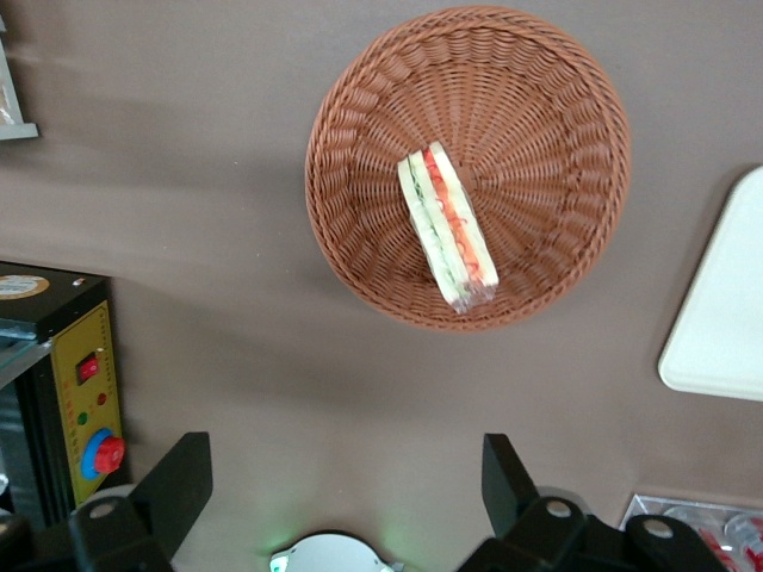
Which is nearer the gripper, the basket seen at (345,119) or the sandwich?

the sandwich

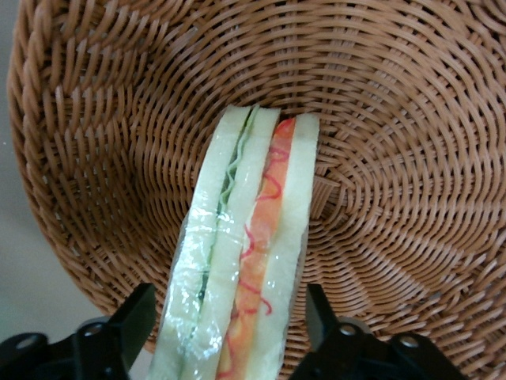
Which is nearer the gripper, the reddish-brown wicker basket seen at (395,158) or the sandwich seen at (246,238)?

the sandwich

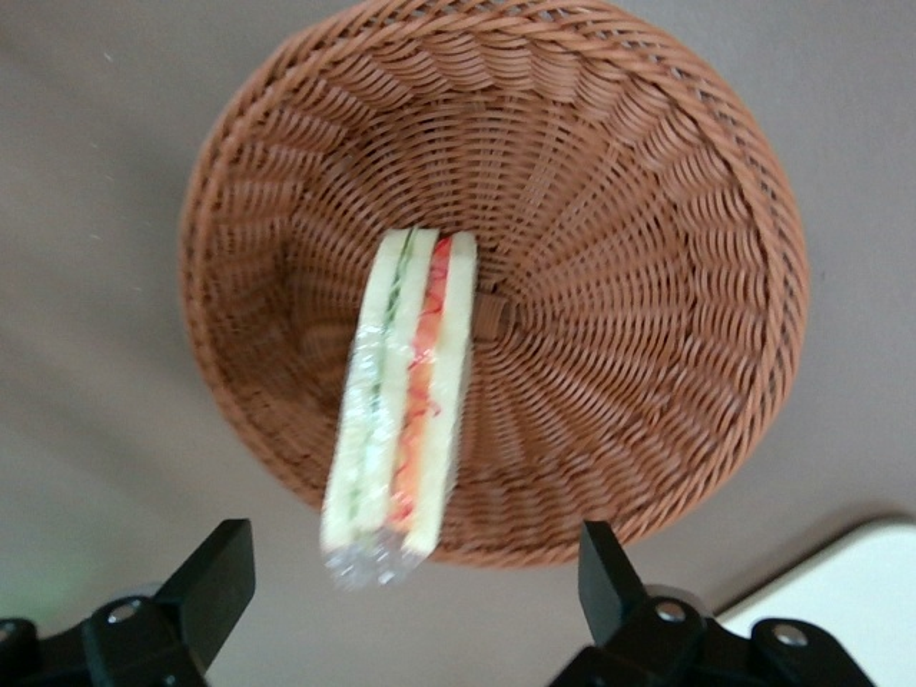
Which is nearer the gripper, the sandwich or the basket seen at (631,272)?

the sandwich

